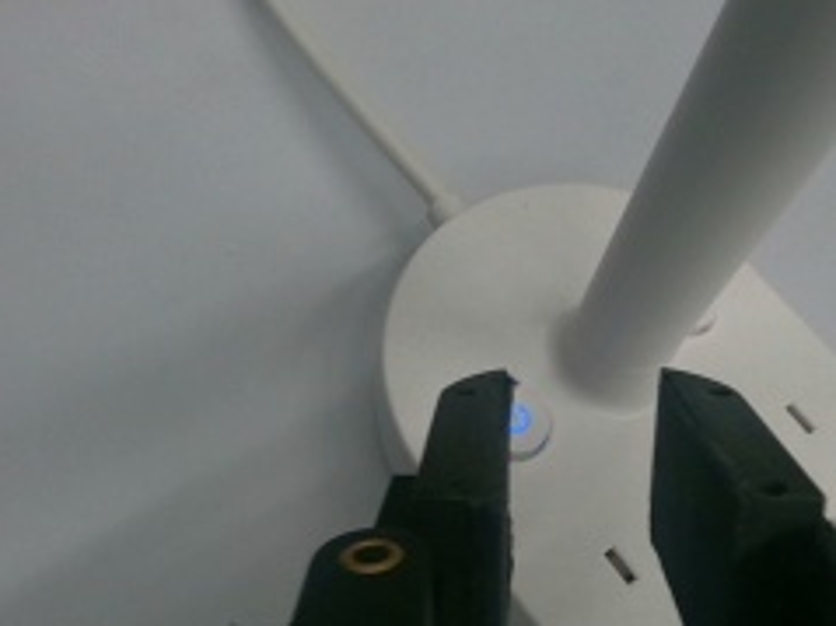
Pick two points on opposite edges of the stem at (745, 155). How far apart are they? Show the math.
Real span ≈ 2.0 cm
Edges: (677, 103), (791, 190)
Span in pixels = √((791 - 677)² + (190 - 103)²) = 143 px
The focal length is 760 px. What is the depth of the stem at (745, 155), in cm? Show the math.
Depth = focal length · real span / span in pixels = 760 · 2.0 / 143 = 10.6 cm
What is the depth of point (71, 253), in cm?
19.5
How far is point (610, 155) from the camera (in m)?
0.24
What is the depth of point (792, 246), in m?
0.24
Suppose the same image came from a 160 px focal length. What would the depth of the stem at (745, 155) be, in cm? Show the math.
Depth = focal length · real span / span in pixels = 160 · 2.0 / 143 = 2.2 cm
